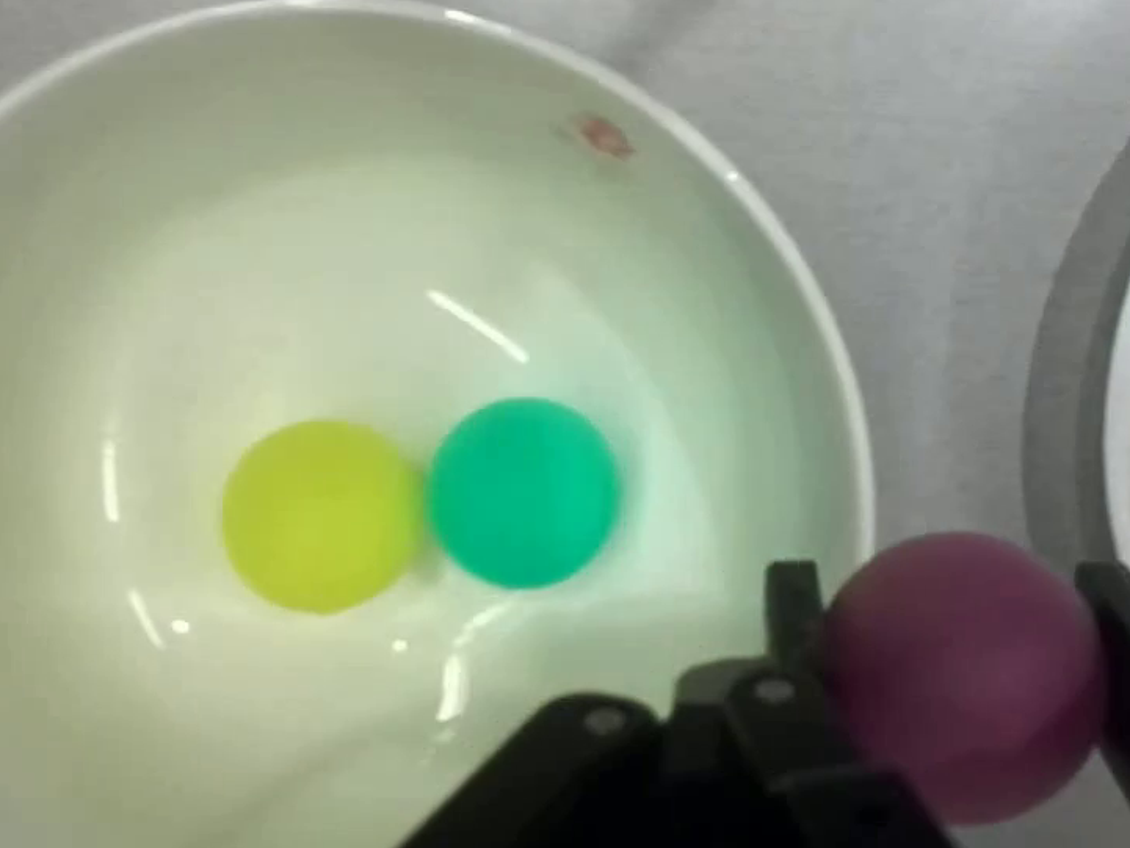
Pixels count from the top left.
[INFO] the green ball at pixel column 524, row 491 width: 4.0cm
[INFO] distance camera to the yellow ball at pixel column 320, row 516: 23.5cm
